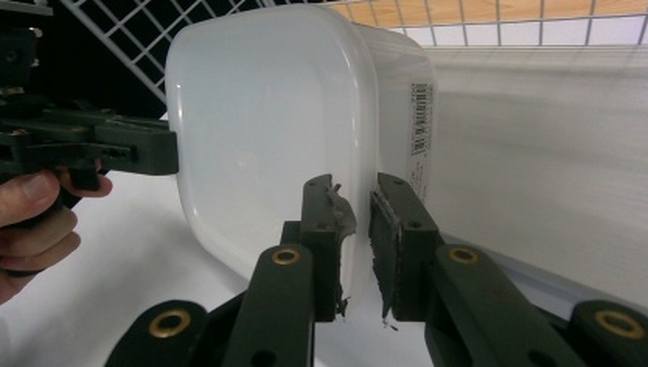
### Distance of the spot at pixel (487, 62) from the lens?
Estimated at 9.4 in.

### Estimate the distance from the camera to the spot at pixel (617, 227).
Its depth is about 5.8 in.

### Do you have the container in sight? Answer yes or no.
Yes.

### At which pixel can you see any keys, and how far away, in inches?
I don't see the keys anywhere in the frame.

